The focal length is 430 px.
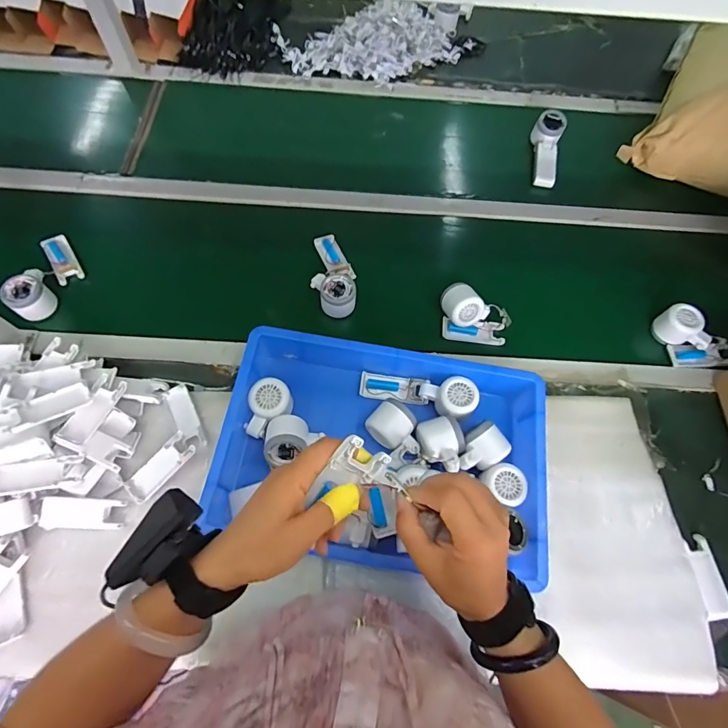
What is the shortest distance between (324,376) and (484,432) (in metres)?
0.251

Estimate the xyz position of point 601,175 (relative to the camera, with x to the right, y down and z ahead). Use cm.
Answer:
(49.2, -39.0, 88.3)

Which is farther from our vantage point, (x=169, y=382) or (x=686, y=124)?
(x=686, y=124)

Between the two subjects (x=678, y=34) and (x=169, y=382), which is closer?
(x=169, y=382)

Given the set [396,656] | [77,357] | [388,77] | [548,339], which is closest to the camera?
[396,656]

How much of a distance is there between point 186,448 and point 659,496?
0.677 metres

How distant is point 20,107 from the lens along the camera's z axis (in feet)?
3.377

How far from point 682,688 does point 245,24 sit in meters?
1.457

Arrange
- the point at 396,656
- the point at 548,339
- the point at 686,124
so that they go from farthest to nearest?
the point at 686,124, the point at 548,339, the point at 396,656

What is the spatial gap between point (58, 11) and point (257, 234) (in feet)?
2.412

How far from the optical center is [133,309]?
0.727m

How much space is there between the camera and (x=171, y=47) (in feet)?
3.283

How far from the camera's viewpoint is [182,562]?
0.296m

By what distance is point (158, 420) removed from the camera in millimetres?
627

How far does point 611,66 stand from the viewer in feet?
3.679

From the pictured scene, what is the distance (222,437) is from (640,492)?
59.0 cm

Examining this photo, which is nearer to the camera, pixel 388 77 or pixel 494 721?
pixel 494 721

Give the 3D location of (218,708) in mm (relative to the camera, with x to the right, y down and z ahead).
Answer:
(-92, 219, 270)

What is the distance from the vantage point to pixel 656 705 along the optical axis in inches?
34.48

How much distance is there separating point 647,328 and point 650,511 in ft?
1.048

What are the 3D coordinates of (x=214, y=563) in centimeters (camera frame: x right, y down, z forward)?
(-10.4, 14.0, 29.7)

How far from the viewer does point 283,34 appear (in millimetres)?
1006

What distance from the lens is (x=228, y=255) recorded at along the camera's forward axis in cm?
80.2
